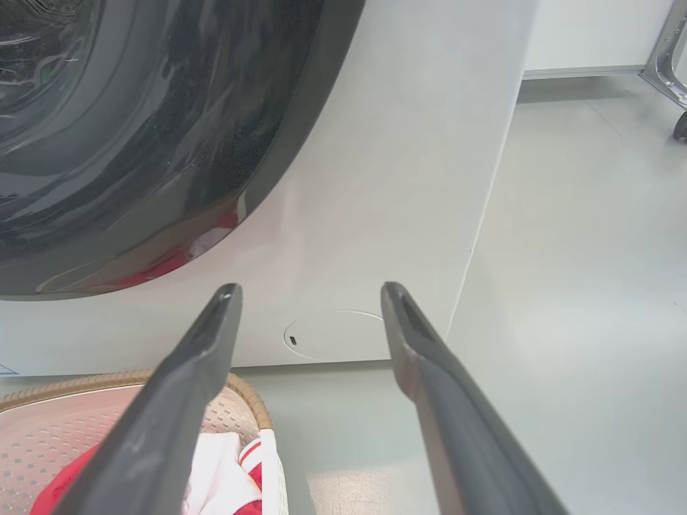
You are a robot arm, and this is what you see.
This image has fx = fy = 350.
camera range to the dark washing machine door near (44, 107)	19.3 centimetres
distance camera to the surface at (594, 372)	41.2 centimetres
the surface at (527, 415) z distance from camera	38.3 centimetres
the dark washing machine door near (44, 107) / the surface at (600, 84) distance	116.7 centimetres
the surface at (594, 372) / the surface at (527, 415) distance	10.4 centimetres
